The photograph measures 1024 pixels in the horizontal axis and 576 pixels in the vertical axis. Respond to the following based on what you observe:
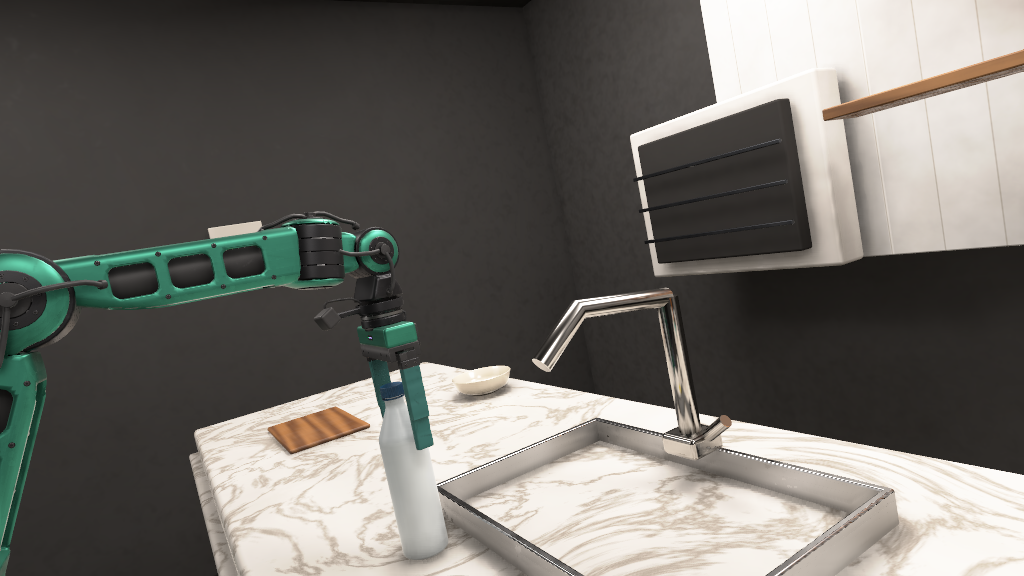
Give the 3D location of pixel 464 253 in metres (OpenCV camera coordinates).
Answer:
(-0.296, -0.215, 3.725)

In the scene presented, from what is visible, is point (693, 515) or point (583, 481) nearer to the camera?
point (693, 515)

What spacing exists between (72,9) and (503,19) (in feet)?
7.680

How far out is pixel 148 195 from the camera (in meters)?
2.865

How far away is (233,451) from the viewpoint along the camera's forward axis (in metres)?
1.703

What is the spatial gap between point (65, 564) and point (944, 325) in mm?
3800

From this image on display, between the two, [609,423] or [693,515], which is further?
[609,423]

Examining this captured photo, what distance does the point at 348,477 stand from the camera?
4.261ft

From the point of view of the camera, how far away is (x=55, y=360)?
2.661 m

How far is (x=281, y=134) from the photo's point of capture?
10.456 ft

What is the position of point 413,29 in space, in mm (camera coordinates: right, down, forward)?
(-592, -1555, 3597)

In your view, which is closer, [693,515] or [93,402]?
[693,515]

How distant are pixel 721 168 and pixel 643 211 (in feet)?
1.404

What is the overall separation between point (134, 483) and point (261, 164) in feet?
5.446

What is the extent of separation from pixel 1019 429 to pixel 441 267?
277.2cm

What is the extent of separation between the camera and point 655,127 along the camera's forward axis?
2601 mm

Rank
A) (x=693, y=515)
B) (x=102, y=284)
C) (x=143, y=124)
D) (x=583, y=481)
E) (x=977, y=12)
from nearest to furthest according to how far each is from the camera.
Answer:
(x=102, y=284)
(x=693, y=515)
(x=583, y=481)
(x=977, y=12)
(x=143, y=124)

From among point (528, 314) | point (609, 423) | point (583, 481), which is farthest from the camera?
point (528, 314)

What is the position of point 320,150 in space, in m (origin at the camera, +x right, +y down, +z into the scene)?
(-1.054, -0.756, 3.290)

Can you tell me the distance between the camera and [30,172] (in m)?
2.637

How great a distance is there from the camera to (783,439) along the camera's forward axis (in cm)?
105.2

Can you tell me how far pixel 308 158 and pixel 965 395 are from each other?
3.188m

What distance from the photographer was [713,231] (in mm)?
2338
